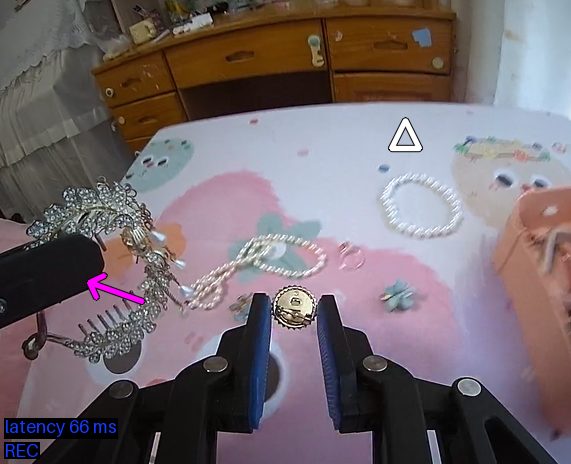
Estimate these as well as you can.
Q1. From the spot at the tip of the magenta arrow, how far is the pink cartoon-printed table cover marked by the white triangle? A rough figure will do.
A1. roughly 33 cm

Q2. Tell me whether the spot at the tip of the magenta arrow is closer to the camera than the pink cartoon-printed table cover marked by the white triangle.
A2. yes

